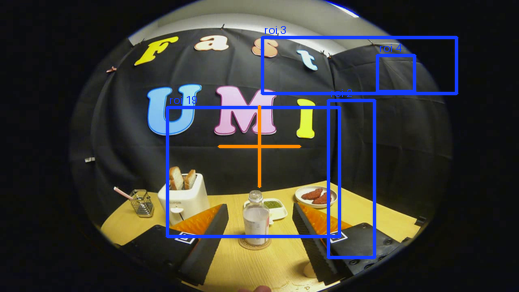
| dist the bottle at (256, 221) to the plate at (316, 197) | 39.9 cm. |
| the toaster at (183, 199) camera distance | 25.6 cm. |
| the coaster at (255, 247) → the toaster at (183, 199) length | 22.4 cm. |
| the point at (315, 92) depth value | 86.4 cm. |
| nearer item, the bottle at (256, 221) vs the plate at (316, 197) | The bottle. |
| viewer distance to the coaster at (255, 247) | 24.8 cm. |
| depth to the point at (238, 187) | 70.2 cm. |
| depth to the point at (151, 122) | 47.4 cm. |
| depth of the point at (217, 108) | 61.2 cm. |
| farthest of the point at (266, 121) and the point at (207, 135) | The point at (266, 121). |
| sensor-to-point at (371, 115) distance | 72.2 cm. |
